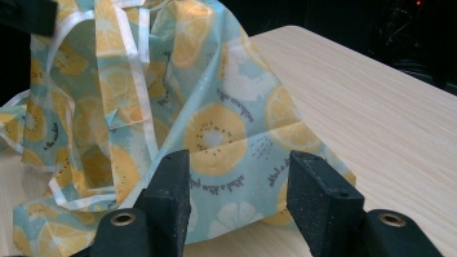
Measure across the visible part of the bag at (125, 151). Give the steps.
Actual span ≈ 22.8 cm
Endpoints: (15, 234), (257, 52)
Span in the image = sqrt((257 - 15)^2 + (234 - 52)^2) = 303 px
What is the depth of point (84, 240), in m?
0.203
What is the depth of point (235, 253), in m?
0.244
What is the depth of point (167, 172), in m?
0.086
